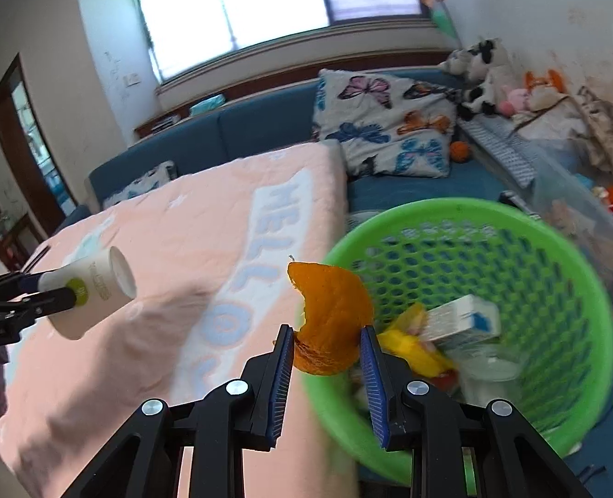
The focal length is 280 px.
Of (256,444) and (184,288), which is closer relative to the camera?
(256,444)

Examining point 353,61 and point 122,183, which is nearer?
point 353,61

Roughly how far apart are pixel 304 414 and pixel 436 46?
2.096 meters

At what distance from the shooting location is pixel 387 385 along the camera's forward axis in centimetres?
7.9

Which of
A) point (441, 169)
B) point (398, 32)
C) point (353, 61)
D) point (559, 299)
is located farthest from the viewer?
point (398, 32)

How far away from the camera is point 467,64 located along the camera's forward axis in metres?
0.869

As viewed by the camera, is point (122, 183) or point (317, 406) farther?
point (122, 183)

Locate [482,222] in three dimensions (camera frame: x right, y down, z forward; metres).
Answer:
(0.186, -0.031, 0.259)

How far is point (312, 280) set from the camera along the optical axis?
5.10 inches

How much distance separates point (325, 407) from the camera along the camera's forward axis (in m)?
0.155

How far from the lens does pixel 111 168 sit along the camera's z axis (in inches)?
54.68

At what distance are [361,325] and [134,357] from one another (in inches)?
9.73

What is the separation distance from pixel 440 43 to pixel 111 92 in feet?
7.027

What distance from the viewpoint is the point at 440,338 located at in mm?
294

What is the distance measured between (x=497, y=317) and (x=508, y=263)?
7.5cm

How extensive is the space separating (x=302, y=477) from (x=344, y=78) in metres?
1.215

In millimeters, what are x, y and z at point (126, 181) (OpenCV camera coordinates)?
(-1074, -411, 1412)

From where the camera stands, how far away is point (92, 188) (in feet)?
4.848

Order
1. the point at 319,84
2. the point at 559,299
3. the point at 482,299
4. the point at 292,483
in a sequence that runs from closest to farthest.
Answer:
the point at 292,483 → the point at 559,299 → the point at 482,299 → the point at 319,84

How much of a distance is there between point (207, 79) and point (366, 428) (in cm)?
217.9

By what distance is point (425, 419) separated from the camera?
0.061 metres

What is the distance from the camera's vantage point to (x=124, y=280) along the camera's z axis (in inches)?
8.44

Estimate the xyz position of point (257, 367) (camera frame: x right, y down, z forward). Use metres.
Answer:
(-0.018, 0.042, 0.095)
